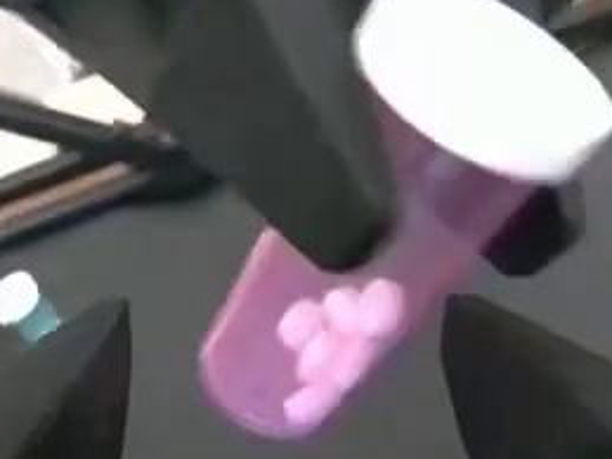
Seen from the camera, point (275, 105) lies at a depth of 8.4 cm.
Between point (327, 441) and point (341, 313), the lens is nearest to point (341, 313).
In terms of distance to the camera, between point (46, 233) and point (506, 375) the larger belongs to point (46, 233).
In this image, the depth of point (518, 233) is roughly 10.2 cm.
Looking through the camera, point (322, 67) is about 8.2 cm away.
